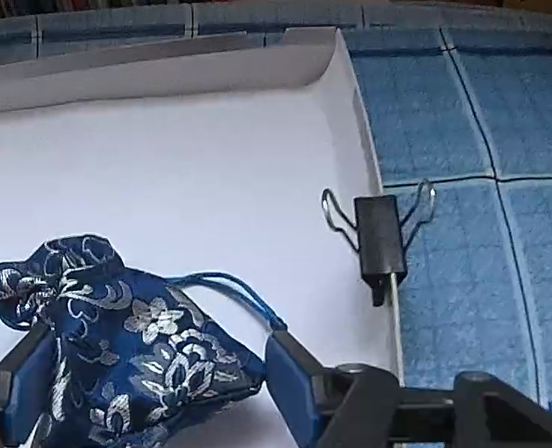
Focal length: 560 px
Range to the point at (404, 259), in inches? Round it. About 7 inches from the camera.
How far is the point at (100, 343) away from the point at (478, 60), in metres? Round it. My estimate is 0.26 metres.
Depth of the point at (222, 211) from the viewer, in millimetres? Somewhere near 240 millimetres.
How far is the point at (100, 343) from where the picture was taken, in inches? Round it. It's about 6 inches away.
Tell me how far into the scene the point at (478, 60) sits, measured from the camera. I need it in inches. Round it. Its depth is about 12 inches.
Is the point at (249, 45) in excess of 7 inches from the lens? yes
